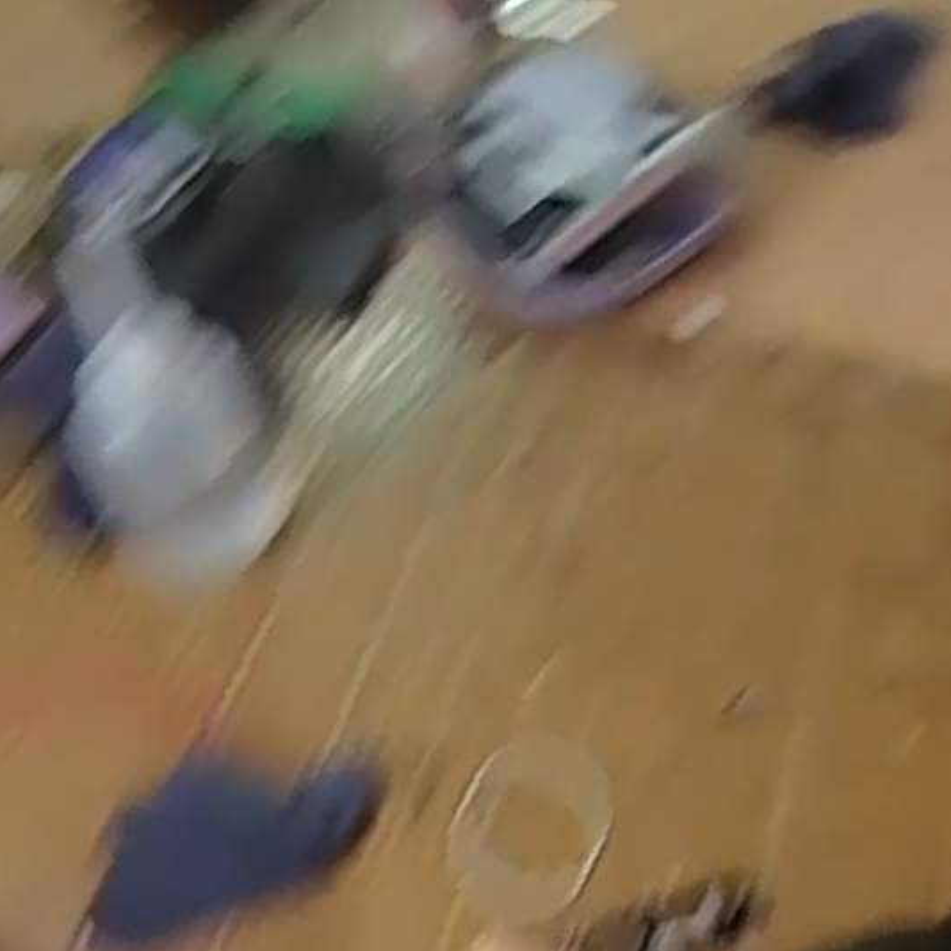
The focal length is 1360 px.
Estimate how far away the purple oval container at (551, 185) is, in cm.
66.3
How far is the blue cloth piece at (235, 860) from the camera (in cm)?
50.9
